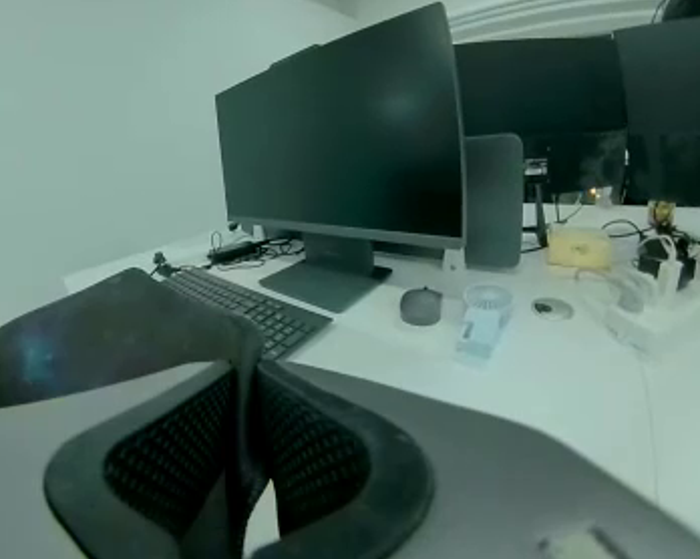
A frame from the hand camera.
the spot at pixel 11,230 distance from lens (cm): 78.9
nearer item, the spot at pixel 487,308 vs the spot at pixel 133,133: spot at pixel 487,308
depth of the spot at pixel 212,280 (cm): 59.5
farther of the spot at pixel 230,47 and the spot at pixel 169,77: spot at pixel 230,47
depth at the spot at pixel 212,220 (cm): 173.2
the spot at pixel 133,133 → the spot at pixel 212,220 length (cm): 72.2
